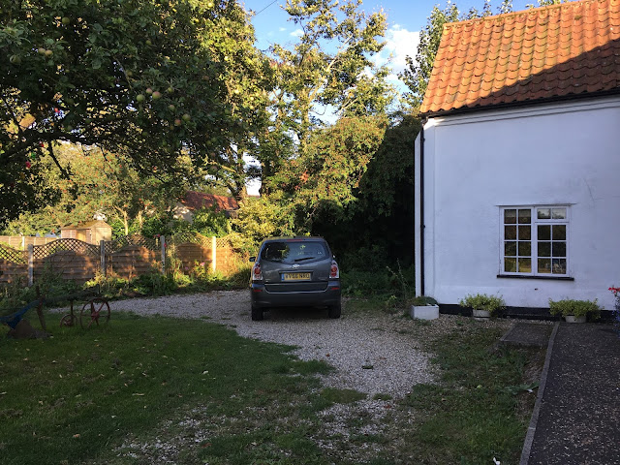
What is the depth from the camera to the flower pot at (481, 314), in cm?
902.3
